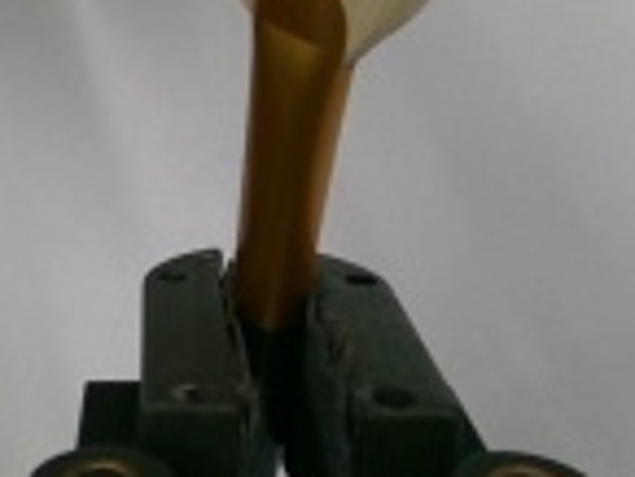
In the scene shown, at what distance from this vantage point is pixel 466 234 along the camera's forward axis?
8.43 inches

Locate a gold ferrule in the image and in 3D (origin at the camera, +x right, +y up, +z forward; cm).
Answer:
[291,129], at (-0.3, 1.0, 8.6)

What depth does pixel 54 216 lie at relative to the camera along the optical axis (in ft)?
0.695

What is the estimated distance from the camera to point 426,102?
227mm

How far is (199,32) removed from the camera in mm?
233

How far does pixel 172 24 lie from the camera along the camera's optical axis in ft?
0.769

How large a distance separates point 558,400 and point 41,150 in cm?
12.6

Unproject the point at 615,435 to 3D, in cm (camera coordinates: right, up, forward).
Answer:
(5.7, -3.9, 19.8)

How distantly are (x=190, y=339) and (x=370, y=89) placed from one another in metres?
0.152

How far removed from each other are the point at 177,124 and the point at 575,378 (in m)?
0.103

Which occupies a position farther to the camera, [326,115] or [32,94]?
[32,94]

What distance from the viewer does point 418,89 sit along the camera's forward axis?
0.229m

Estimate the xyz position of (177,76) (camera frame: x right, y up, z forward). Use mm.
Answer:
(-34, 39, 228)

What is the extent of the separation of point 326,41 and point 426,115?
14.6cm

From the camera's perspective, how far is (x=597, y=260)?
21.3 cm

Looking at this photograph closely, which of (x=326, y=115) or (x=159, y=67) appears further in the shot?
(x=159, y=67)

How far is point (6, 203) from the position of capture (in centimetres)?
21.3

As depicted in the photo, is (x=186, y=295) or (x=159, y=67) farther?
(x=159, y=67)
